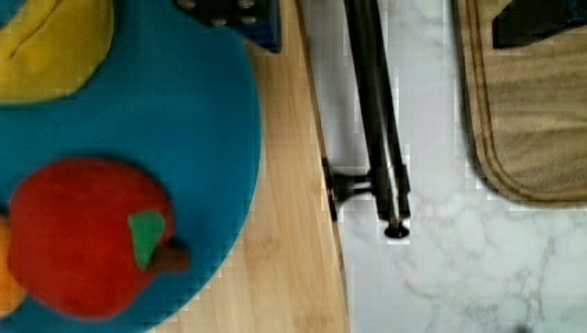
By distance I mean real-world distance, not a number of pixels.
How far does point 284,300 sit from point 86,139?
0.145 m

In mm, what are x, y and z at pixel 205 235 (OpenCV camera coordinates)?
(-50, 39, 228)

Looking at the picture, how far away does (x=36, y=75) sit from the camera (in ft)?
0.647

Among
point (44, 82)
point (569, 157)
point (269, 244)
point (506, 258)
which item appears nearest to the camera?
point (44, 82)

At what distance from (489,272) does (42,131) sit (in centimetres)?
34.7

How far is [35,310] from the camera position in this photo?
0.759 feet

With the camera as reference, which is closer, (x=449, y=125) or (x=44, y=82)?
(x=44, y=82)

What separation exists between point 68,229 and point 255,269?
10.2 cm

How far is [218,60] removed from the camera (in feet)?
0.733

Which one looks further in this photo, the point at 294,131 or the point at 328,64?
the point at 328,64

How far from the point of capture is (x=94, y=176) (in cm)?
19.4

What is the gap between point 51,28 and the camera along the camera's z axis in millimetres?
189

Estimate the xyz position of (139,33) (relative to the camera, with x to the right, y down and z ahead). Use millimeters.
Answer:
(-89, -71, 238)

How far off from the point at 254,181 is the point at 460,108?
21.4 centimetres

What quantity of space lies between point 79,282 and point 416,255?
270mm

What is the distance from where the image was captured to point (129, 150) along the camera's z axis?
0.242 metres

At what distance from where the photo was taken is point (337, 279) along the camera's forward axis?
0.239 metres

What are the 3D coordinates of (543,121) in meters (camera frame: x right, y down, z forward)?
(0.191, -0.032, 0.336)

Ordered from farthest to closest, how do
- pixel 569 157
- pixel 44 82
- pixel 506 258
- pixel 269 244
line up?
pixel 506 258, pixel 569 157, pixel 269 244, pixel 44 82

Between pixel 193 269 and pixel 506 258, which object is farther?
pixel 506 258

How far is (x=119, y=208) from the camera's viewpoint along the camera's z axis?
0.186m

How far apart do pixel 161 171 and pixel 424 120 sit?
0.221 meters

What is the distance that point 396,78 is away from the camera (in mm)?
358
